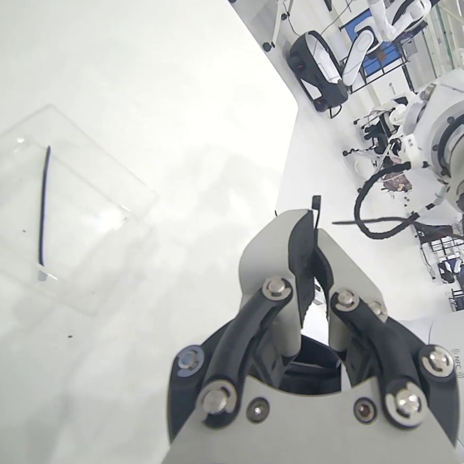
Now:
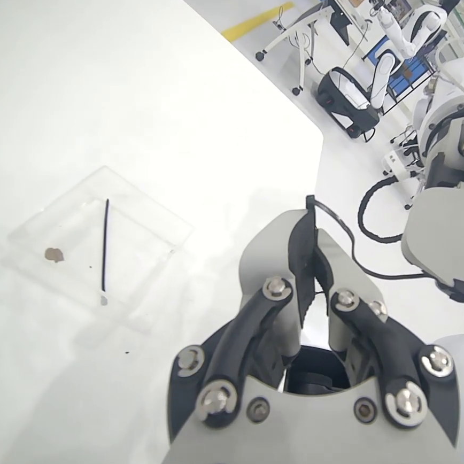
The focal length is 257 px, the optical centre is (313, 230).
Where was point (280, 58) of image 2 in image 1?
[254, 5]
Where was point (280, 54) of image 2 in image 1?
[255, 1]
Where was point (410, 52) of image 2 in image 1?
[390, 36]
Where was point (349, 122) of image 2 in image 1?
[318, 94]
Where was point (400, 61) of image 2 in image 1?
[378, 42]
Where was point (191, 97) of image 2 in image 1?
[159, 32]
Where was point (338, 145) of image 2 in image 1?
[304, 116]
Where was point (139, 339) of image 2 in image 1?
[84, 321]
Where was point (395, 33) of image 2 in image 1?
[379, 12]
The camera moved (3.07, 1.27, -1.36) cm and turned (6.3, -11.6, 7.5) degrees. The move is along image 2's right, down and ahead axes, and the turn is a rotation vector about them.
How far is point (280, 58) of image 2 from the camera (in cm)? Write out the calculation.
In image 1: (254, 5)
Lens distortion: too large to triangulate
Depth ≈ 249.2 cm
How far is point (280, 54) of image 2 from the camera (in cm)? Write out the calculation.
In image 1: (255, 1)
Lens distortion: too large to triangulate
Depth ≈ 253.8 cm
